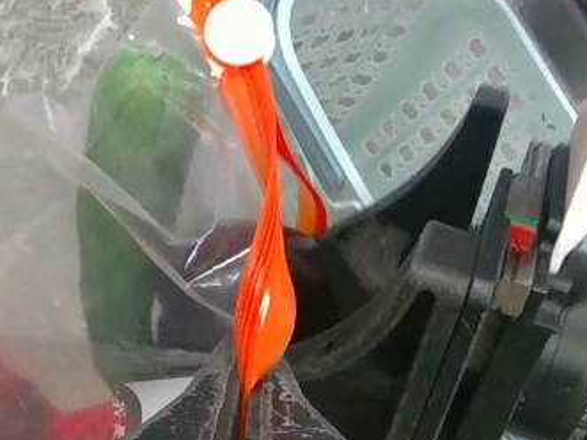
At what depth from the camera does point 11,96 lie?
44.1 centimetres

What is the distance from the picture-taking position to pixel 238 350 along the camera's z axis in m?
0.120

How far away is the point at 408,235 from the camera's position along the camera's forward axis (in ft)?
0.760

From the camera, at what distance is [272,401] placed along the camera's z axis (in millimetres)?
116

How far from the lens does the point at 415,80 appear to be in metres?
0.492

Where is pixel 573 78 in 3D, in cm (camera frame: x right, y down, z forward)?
(6.2, -3.1, 15.6)

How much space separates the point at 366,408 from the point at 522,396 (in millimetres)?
40

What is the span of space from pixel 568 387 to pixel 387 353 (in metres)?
0.048

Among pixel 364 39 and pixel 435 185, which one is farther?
pixel 364 39

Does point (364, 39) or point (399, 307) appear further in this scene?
point (364, 39)

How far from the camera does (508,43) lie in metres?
0.443

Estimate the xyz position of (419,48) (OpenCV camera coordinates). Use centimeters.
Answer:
(8.4, -11.4, 47.6)

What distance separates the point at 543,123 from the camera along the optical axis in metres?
0.439

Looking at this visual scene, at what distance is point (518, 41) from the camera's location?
0.438m

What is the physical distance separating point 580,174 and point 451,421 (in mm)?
70

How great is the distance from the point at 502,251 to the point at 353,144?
0.399 meters

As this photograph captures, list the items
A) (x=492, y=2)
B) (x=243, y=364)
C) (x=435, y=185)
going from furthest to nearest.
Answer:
(x=492, y=2)
(x=435, y=185)
(x=243, y=364)

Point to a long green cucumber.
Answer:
[128,144]
